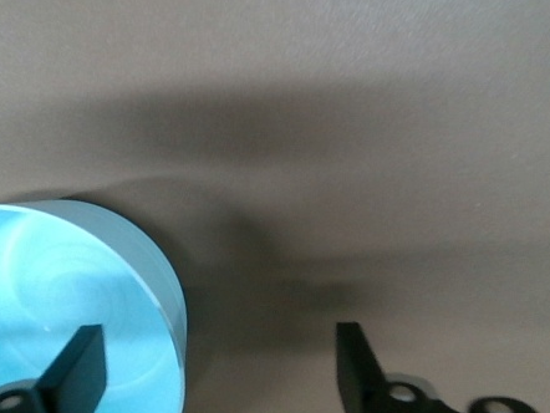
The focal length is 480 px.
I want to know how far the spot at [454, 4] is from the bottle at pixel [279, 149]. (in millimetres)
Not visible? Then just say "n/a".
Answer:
n/a
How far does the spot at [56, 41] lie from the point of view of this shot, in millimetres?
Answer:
Roughly 187 mm.
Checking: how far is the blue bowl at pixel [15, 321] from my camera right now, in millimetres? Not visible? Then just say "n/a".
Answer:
Somewhere near 218 mm.
